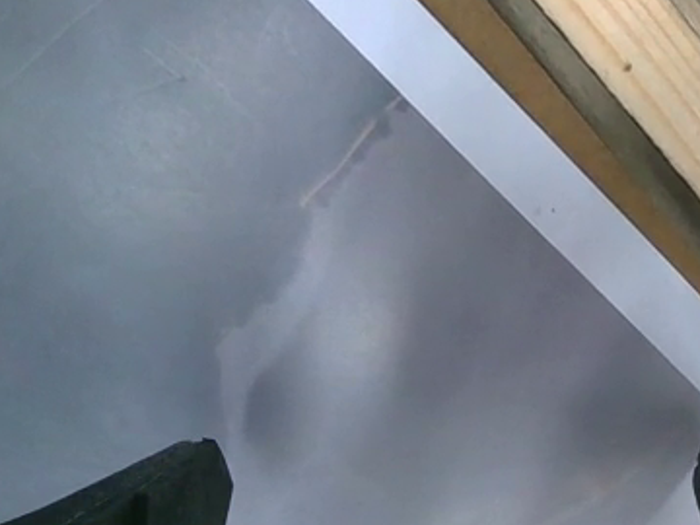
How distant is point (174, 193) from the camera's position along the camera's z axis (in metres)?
0.155

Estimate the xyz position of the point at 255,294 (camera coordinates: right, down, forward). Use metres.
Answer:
(-0.016, 0.006, 0.158)

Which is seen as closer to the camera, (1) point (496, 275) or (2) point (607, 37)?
(2) point (607, 37)

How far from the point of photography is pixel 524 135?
0.139 meters

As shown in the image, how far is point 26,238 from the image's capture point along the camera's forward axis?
163 mm

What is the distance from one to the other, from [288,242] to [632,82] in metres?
0.066

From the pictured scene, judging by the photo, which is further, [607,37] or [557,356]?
[557,356]

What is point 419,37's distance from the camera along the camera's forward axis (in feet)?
0.454

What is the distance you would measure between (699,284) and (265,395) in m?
0.084

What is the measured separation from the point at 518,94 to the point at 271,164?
0.144ft

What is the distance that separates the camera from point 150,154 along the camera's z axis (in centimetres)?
15.3

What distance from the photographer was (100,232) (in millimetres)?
160

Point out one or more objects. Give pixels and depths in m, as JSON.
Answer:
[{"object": "brown board", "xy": [469, 8], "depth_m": 0.136}]

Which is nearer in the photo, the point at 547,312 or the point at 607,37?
the point at 607,37

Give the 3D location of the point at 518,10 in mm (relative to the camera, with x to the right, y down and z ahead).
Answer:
(28, -41, 136)

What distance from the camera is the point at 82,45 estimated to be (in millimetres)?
150

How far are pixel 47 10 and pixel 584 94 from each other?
0.290ft

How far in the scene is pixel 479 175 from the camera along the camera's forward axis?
0.143 m
